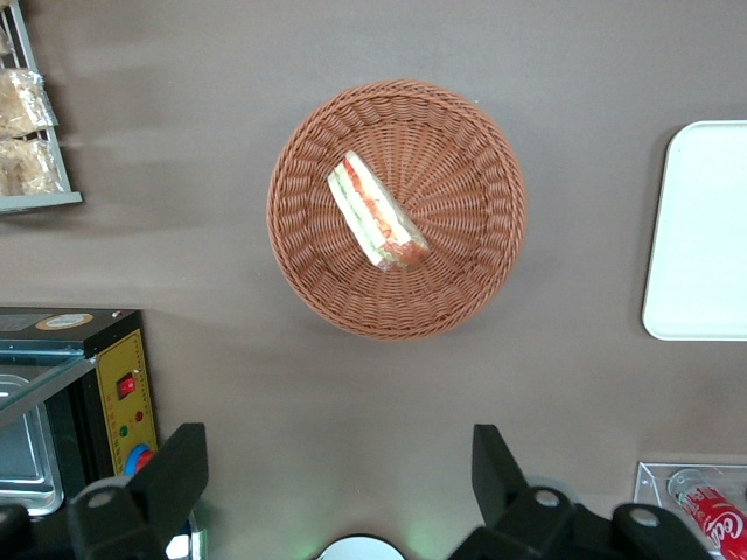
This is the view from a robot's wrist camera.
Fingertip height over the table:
0.427 m
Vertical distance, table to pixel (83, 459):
0.134 m
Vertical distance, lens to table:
0.571 m
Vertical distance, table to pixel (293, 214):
0.032 m
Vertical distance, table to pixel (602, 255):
0.000 m
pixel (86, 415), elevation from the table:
0.132 m
